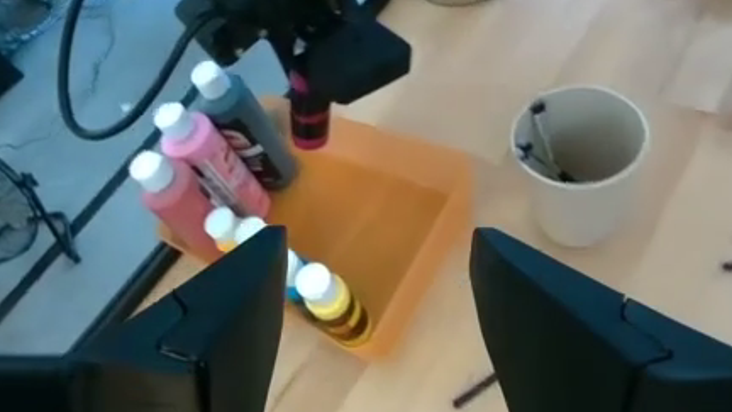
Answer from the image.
sideways offset of the cup from fingertips - Right: 7 inches
the magenta paint bottle near (192, 141) L/R of the fingertips - Left
the orange tray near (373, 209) depth along approach from fingertips - 15 inches
